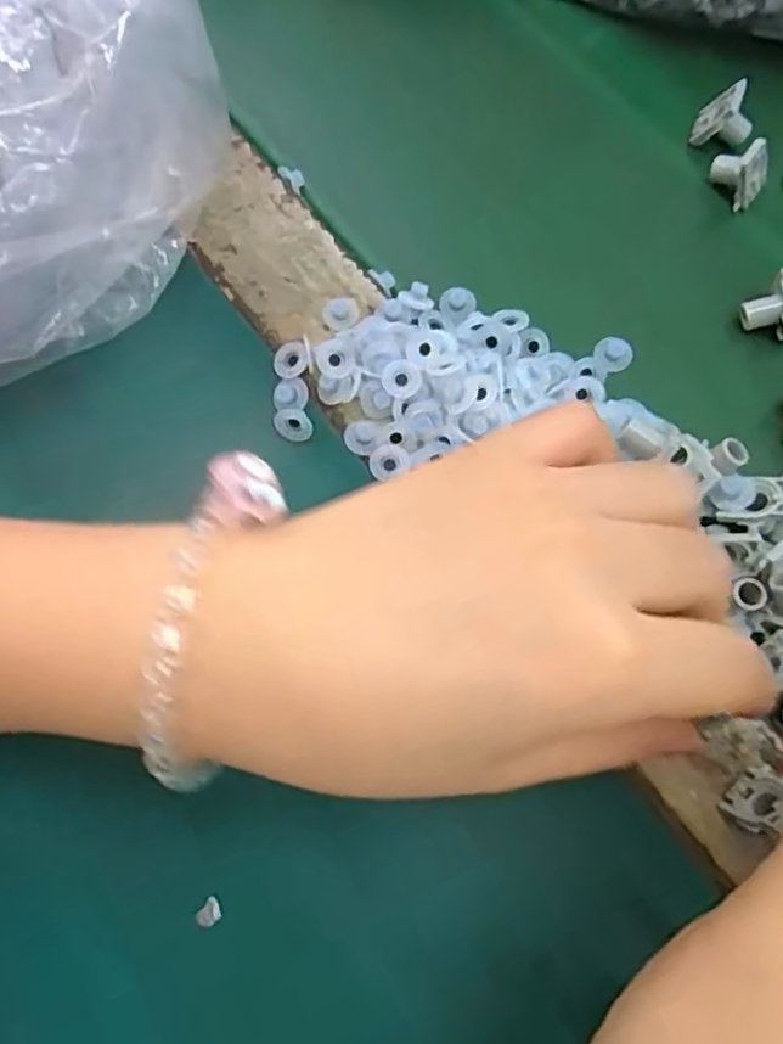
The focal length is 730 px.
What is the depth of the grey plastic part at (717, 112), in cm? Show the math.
Endpoints: (735, 81), (735, 148)
True size: about 2.6 cm
Size in pixels = 148 - 81 = 67 px
Distance = focal length * true size / size in pixels = 730 * 2.6 / 67 = 28.3 cm
